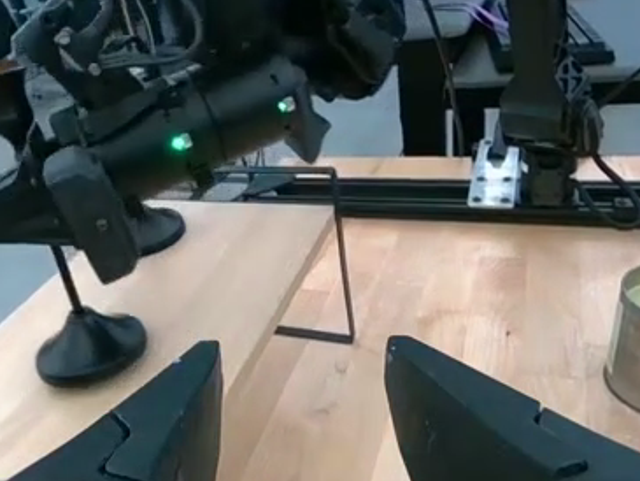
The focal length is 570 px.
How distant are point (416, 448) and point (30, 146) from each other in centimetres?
24.3

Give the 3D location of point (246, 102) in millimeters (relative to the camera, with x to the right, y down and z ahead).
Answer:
(-38, -70, 290)

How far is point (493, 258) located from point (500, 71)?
425 mm

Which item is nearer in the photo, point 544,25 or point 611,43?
point 544,25

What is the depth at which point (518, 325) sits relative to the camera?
54.0 cm

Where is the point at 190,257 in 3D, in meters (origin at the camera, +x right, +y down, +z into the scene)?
(-0.100, 0.013, 0.427)

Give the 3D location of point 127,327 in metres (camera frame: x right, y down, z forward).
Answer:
(-0.122, 0.055, 0.344)

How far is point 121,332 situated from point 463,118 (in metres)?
0.799

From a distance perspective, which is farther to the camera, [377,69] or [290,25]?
[377,69]

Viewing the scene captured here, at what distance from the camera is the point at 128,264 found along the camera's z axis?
240mm

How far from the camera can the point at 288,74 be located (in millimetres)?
297

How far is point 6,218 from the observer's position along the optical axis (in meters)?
0.277

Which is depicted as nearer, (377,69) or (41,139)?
(41,139)

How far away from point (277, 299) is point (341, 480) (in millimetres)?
151

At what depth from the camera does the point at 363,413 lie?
46.8 cm

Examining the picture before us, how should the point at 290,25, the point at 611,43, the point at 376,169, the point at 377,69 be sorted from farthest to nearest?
the point at 611,43, the point at 376,169, the point at 377,69, the point at 290,25

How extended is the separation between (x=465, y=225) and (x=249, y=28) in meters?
0.472

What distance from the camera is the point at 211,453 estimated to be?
88 mm

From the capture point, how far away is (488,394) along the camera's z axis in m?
0.082

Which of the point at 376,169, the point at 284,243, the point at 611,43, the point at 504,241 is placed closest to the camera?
the point at 284,243

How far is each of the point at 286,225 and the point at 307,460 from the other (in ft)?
0.599

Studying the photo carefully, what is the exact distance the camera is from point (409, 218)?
72.3cm

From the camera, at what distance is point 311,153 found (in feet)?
1.103
